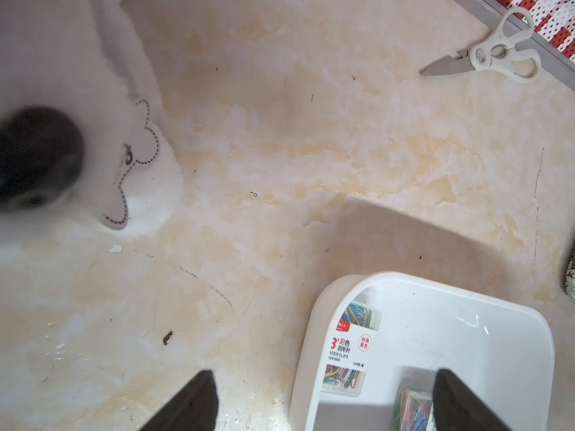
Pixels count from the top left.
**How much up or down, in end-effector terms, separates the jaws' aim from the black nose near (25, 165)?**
Up 7.4 centimeters

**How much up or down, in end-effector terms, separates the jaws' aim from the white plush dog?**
Up 8.8 centimeters

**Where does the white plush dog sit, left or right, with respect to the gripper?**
Left

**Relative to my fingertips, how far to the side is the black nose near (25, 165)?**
Left 5.4 centimeters

